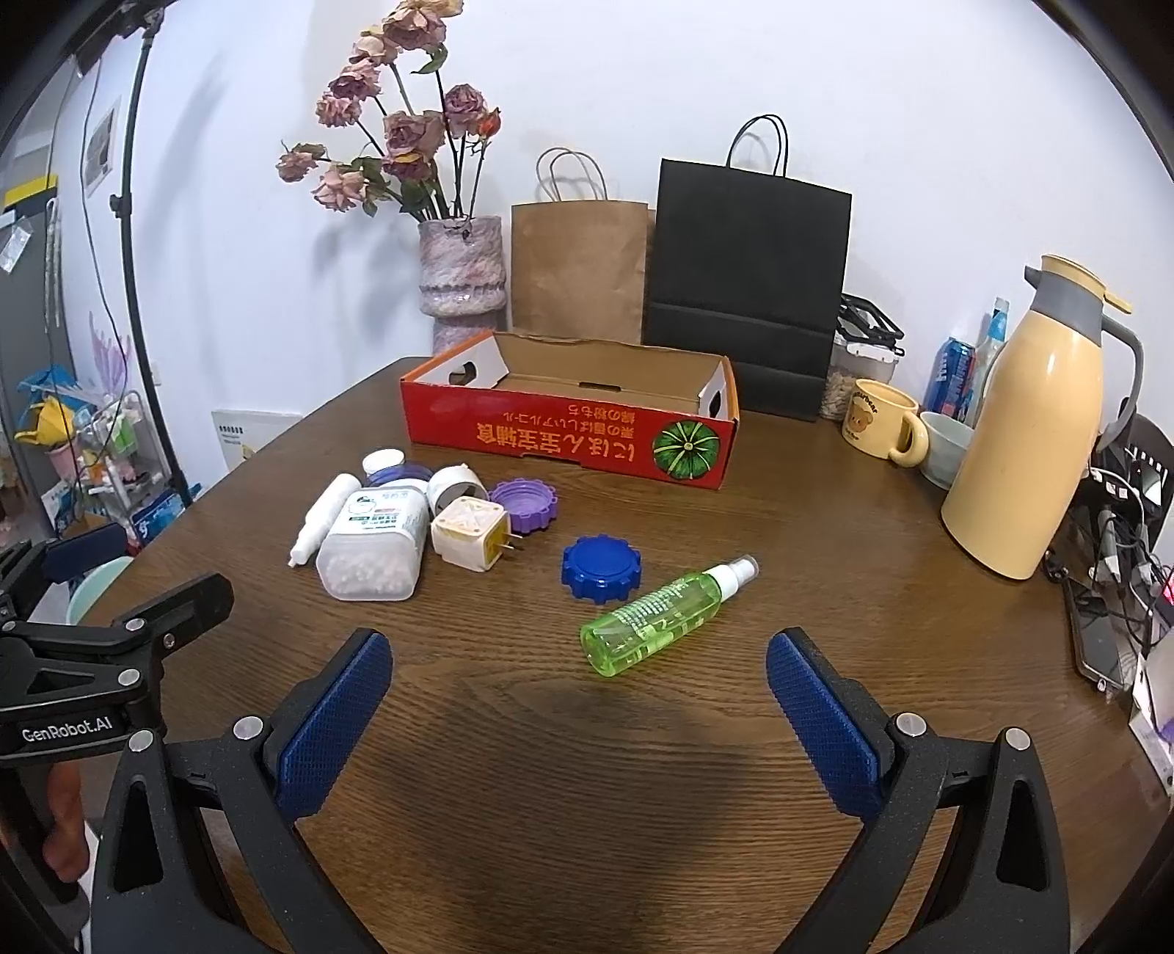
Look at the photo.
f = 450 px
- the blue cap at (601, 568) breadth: 5.1 centimeters
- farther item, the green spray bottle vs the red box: the red box
